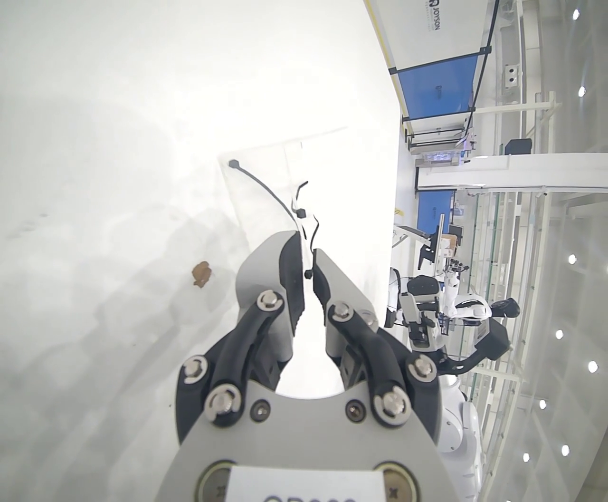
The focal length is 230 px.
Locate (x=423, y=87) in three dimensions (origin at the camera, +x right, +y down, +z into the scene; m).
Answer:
(1.500, -2.175, 2.901)

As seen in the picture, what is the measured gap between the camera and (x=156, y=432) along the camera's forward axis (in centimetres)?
10.7

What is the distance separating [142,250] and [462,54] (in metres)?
3.509

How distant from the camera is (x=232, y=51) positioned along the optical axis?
127 mm

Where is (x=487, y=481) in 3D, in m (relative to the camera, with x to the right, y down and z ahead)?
(4.138, 5.384, 4.632)

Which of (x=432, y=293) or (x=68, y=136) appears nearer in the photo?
(x=68, y=136)

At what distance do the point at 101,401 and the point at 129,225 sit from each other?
7.4 cm

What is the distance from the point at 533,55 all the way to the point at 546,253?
3.836 m

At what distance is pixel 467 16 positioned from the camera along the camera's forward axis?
1818 millimetres

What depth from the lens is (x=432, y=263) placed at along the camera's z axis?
84.10 inches

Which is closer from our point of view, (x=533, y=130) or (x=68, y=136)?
(x=68, y=136)

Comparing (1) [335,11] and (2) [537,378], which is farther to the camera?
(2) [537,378]

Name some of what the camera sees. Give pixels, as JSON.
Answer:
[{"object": "black zip tie", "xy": [315, 231]}, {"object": "clear tray", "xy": [265, 153]}]

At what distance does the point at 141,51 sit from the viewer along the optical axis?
8.8 centimetres

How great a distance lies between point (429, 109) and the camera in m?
3.389

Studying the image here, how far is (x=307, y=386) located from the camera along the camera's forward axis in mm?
251

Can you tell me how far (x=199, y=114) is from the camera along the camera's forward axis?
4.51 inches

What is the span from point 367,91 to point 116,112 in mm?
363
